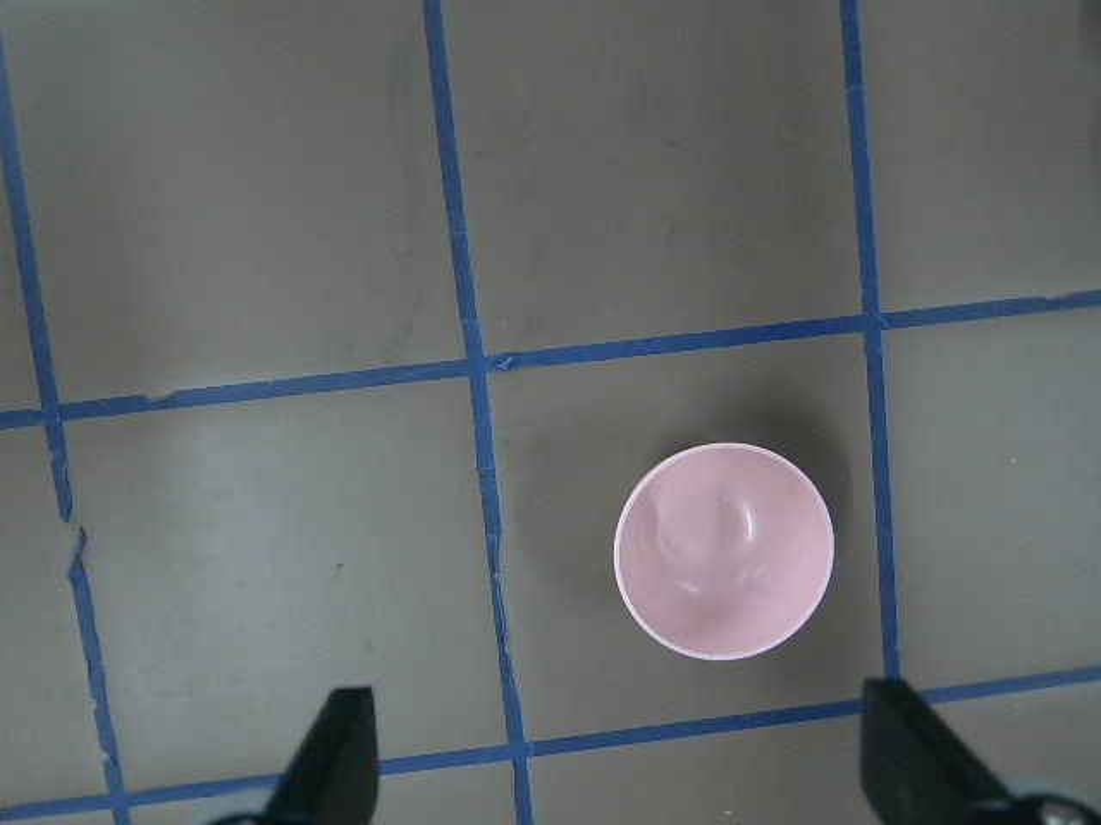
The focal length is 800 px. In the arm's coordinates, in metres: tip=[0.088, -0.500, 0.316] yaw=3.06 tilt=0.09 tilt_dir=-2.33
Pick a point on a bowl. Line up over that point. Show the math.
Bowl: pixel (725, 533)
Where the gripper would land: (550, 494)
Error right in the image ≈ 0.104 m
Error up in the image ≈ -0.027 m
Image right, in the arm's axes = (cos(yaw), sin(yaw)) = (cos(3.06), sin(3.06)) = (-0.997, 0.082)
Image up, in the arm's axes = (-sin(yaw), cos(yaw)) = (-0.082, -0.997)
Move = error right × image right + error up × image up = 0.104 × (-0.997, 0.082) + (-0.027) × (-0.082, -0.997) = (-0.101, 0.035) m
Goal = tip + move = (0.088, -0.500) + (-0.101, 0.035) = (-0.013, -0.465) m
Distance to move = √((-0.101)² + 0.035²) = 0.107 m
Already lined up (within 0.02 m)? 0.107 ≥ 0.02, so no
